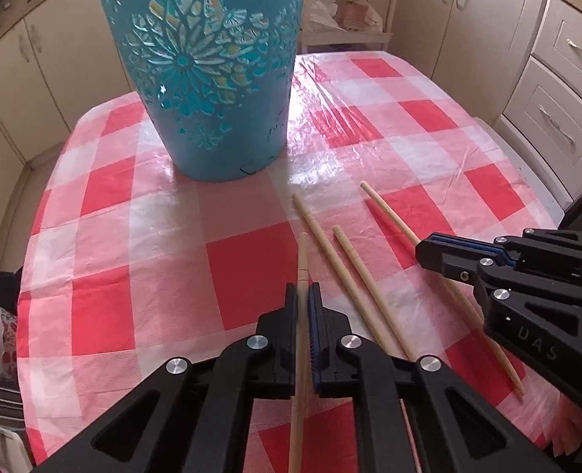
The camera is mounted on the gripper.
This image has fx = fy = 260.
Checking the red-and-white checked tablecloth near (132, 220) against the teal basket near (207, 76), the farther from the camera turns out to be the red-and-white checked tablecloth.
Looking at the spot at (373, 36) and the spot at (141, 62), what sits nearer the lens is the spot at (141, 62).
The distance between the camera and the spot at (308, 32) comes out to 59.9 cm.
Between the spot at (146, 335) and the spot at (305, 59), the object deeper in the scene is the spot at (305, 59).
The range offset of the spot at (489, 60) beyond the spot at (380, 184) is 27.5 cm.
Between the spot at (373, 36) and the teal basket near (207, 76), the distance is 88.1 cm.
